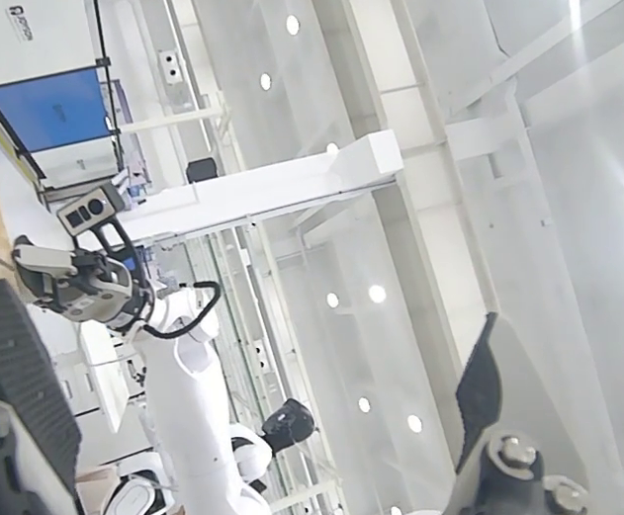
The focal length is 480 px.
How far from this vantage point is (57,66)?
3.534 m

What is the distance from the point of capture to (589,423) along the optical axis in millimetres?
5174

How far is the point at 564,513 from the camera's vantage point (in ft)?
0.256

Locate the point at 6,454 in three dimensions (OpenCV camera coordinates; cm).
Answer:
(-4.9, 3.2, 6.8)

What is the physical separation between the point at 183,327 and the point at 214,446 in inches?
6.12

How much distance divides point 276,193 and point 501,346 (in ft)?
20.009

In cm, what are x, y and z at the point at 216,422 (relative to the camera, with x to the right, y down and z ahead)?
(-11.2, 19.6, 54.0)

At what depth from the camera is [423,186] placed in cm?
573.6

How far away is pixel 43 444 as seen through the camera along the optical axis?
0.263 ft

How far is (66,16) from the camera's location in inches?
121.60

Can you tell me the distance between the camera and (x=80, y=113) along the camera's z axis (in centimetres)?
422.7

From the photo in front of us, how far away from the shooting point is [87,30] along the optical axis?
3.288 meters

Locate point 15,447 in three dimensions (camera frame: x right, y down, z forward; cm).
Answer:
(-4.9, 3.1, 7.0)

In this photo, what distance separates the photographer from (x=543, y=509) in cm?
7.6
